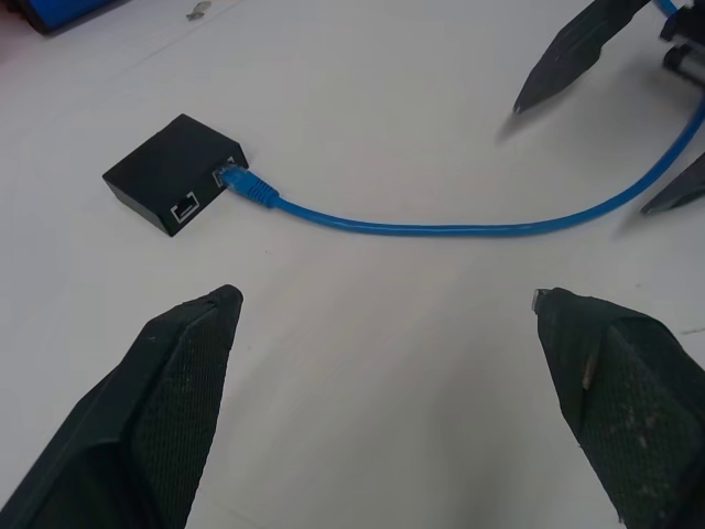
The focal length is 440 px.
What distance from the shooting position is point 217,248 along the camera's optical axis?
20.6cm

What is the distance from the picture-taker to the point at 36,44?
0.32m

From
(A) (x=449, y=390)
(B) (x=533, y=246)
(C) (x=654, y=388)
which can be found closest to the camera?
(C) (x=654, y=388)

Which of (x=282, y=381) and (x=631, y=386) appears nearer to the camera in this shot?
(x=631, y=386)

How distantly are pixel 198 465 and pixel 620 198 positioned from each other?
0.679ft

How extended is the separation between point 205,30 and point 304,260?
0.726ft

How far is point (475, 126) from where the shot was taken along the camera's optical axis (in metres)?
0.23

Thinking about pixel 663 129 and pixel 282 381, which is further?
pixel 663 129

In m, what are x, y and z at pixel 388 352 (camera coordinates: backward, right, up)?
(-0.170, 0.014, -0.034)

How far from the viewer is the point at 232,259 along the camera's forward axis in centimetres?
20.2

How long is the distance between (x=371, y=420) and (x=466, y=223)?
99mm

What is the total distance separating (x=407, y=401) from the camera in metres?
0.16

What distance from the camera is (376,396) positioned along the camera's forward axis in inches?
6.30

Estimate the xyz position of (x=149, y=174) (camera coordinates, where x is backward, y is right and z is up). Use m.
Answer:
(-0.211, -0.099, 0.045)

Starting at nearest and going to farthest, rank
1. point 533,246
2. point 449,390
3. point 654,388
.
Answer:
point 654,388 → point 449,390 → point 533,246

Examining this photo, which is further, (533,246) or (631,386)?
(533,246)

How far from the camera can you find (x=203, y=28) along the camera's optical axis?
12.37 inches

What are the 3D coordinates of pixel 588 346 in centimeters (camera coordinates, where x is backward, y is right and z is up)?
(-7.7, 4.2, -1.4)

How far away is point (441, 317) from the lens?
17.5 cm

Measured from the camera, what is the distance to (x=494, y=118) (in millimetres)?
234

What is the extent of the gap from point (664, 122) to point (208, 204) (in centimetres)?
23.7

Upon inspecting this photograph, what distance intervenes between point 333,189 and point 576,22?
13.5cm

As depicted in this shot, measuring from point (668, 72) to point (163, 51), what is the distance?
1.038ft
